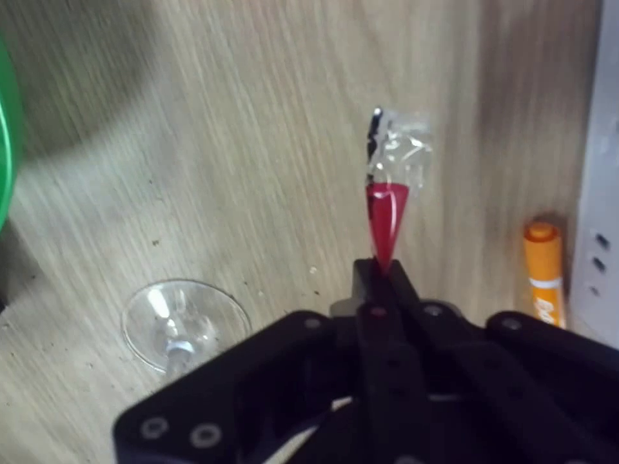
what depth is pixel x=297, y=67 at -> 21.8 cm.
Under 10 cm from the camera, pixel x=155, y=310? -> No
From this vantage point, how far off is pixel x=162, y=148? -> It's roughly 23.6 cm from the lens.
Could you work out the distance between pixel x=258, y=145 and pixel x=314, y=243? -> Approximately 6.6 cm.
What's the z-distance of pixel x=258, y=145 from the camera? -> It's about 23.7 cm away.
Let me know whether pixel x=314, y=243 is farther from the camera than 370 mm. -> No
